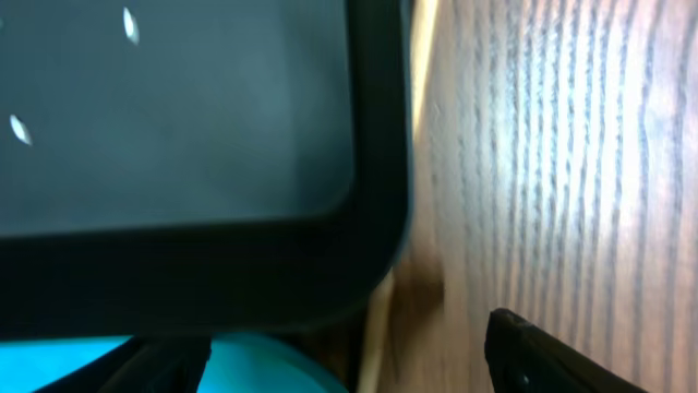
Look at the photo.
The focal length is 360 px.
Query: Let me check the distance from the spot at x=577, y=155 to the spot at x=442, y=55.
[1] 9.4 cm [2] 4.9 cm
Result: [2]
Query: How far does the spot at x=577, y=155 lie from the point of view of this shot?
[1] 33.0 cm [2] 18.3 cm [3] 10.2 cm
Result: [3]
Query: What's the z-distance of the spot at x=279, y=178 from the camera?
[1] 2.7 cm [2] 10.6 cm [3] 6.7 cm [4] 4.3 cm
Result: [2]
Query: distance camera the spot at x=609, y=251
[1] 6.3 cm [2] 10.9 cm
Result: [2]
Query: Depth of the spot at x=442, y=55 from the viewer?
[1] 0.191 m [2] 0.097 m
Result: [2]
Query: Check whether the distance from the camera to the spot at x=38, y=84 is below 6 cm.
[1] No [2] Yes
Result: [1]
